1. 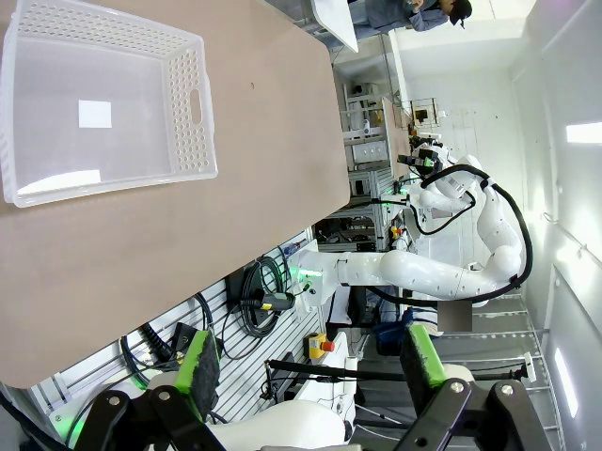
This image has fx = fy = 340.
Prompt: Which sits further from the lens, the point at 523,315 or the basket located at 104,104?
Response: point at 523,315

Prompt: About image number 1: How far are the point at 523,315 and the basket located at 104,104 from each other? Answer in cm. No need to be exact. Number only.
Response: 504

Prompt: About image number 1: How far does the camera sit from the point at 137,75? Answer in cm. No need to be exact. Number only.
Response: 44

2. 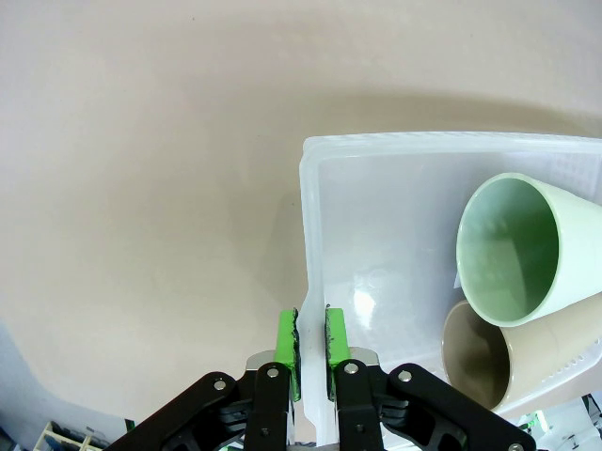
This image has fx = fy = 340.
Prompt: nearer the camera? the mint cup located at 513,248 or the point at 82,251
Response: mint cup located at 513,248

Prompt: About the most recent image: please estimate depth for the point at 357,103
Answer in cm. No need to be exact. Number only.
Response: 21

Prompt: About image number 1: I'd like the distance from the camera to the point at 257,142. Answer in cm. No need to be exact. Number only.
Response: 80

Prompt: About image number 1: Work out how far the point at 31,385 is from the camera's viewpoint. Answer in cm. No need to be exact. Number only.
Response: 26

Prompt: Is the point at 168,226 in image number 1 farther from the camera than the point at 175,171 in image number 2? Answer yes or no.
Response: yes

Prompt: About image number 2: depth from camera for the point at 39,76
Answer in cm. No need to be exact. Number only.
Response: 18

